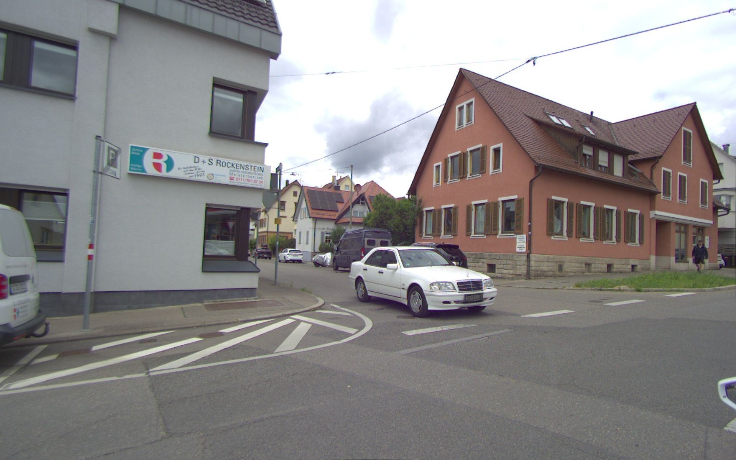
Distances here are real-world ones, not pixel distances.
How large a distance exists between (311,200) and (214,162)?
36.3m

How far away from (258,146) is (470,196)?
12233 millimetres

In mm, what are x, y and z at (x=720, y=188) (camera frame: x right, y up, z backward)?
(29678, 3593, -32041)

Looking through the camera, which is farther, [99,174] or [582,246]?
[582,246]

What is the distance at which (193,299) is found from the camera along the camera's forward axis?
9.04m

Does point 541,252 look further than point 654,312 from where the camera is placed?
Yes

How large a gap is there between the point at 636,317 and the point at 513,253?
9285 millimetres

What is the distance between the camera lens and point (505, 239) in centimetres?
1693

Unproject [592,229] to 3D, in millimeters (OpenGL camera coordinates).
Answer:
(10606, 166, -18059)

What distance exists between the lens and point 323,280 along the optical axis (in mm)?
16342

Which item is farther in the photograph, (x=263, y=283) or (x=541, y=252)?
(x=541, y=252)

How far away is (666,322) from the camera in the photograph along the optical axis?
6856 mm

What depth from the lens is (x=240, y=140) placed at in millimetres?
9586

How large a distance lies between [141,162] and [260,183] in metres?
2.63

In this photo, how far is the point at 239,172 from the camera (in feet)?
31.1

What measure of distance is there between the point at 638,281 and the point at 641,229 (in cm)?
1032

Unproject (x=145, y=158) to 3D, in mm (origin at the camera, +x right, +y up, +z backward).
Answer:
(-5013, 1587, -8388)

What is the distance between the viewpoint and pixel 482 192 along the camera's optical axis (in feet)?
60.2

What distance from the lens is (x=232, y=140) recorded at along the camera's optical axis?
374 inches

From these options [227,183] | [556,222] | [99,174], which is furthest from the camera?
[556,222]

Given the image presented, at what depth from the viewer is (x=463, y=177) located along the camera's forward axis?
64.7ft

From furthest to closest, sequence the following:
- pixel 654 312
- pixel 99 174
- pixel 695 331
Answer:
pixel 654 312, pixel 99 174, pixel 695 331

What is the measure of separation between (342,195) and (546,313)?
41.7m
